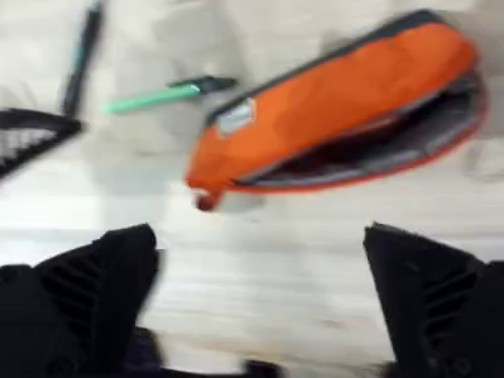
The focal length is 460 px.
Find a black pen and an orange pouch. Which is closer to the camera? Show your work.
Black pen: at (84, 49), depth ~ 43.7 cm
Orange pouch: at (356, 118), depth ~ 28.1 cm
Comparison: 28.1 < 43.7
Closer: orange pouch
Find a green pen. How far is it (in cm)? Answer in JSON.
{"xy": [198, 86], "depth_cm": 40.6}
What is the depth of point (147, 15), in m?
0.40
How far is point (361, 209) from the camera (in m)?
0.41
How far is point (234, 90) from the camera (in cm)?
40.4
